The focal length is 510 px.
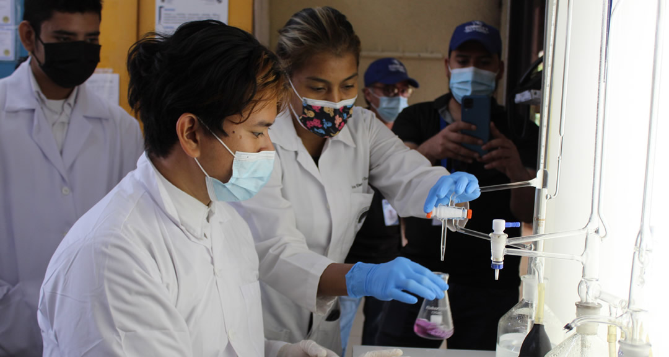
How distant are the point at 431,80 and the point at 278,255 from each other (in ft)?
8.49

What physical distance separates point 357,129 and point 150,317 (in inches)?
39.8

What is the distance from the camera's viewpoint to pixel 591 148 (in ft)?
3.97

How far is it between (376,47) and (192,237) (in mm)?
2857

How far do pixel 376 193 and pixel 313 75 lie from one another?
3.25 feet

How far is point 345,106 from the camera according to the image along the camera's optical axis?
159 cm

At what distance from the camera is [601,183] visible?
917 mm

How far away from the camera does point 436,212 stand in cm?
111

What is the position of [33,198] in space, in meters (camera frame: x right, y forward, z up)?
(-1.04, 1.78, -0.07)

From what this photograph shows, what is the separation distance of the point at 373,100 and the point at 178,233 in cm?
217

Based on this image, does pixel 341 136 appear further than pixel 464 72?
No

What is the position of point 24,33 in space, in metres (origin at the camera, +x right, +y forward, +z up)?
(-1.11, 1.85, 0.52)

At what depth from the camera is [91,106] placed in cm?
196

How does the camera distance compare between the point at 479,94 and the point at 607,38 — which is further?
the point at 479,94

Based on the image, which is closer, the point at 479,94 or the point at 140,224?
the point at 140,224

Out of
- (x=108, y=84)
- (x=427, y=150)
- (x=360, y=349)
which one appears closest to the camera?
(x=360, y=349)

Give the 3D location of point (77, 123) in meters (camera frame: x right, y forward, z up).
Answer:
(-0.95, 1.91, 0.21)

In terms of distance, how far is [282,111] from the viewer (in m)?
1.39

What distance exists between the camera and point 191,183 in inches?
45.1

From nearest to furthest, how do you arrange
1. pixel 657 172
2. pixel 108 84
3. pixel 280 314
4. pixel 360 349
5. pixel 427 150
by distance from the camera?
1. pixel 657 172
2. pixel 360 349
3. pixel 280 314
4. pixel 427 150
5. pixel 108 84

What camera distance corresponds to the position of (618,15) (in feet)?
3.52

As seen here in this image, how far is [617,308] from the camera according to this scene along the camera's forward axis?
33.4 inches

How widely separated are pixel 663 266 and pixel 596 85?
46 centimetres
